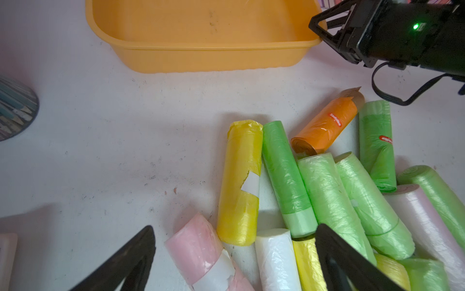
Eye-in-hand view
**Question:** hmm, the white roll near (273,241)... left of my hand or right? Tell me briefly.
**Answer:** Right, that's it.

**Question:** How far forward along the gripper's pointing direction does the white label near (215,280) sit relative to the gripper's fingertips? Tell me briefly.
**Answer:** 2.4 cm ahead.

**Question:** Which way should the end effector shift to line up with the orange roll near (315,137), left or right? Tell me briefly.
**Answer:** Right, judging by the image.

**Question:** Tell me if the tool tip is pointed at the yellow roll near (238,207) with no more than 2 cm of miss. Reply YES or NO.
**Answer:** NO.

**Question:** gripper pushed 10 cm where it points... still short of the white roll near (273,241)? Reply YES or NO.
**Answer:** NO.

**Question:** Must the jaws be moved left so they line up with the white label near (215,280)? Reply YES or NO.
**Answer:** YES.

**Question:** 6.9 cm forward along the gripper axis — would that still leave it short of the orange roll near (315,137)? Reply YES or NO.
**Answer:** YES.

